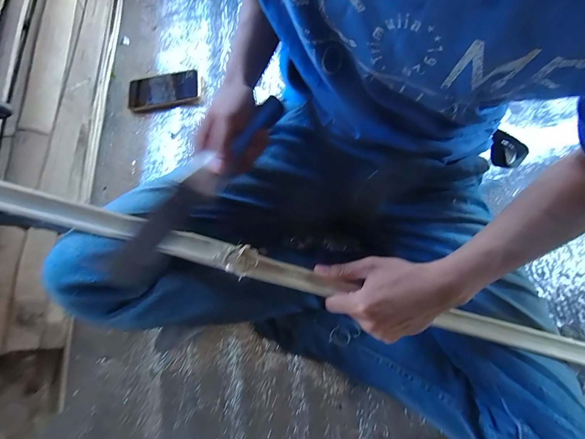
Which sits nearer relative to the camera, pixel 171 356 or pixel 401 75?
pixel 401 75

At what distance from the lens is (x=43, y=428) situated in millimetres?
410

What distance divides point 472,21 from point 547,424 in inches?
14.74

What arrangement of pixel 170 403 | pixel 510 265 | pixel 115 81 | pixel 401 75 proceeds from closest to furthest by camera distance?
pixel 401 75 → pixel 510 265 → pixel 170 403 → pixel 115 81

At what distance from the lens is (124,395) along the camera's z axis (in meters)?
0.427

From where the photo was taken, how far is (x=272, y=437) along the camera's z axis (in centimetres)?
40.9

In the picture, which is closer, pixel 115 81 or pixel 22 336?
pixel 22 336

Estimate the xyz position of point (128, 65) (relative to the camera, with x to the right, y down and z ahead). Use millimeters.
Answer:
(-347, -325, 609)

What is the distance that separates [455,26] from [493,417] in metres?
0.371

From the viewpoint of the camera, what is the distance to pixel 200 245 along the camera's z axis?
0.974ft

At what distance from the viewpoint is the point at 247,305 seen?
13.82 inches

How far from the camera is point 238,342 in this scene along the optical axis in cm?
45.2

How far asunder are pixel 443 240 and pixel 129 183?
1.732 ft

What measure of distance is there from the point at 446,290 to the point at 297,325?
8.09 inches

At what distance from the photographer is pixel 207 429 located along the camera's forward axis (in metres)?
0.412

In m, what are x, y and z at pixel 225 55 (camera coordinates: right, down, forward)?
(-0.144, -0.351, 0.617)

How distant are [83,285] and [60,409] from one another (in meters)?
0.280

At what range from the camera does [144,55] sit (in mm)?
617

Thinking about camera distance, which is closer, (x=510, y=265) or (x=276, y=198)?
(x=510, y=265)

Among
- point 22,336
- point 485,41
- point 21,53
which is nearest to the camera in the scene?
point 485,41

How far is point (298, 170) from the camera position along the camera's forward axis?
1.255 ft

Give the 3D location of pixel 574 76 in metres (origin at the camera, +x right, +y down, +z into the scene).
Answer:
(0.200, -0.102, 0.204)

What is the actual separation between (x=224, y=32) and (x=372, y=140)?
1.645ft
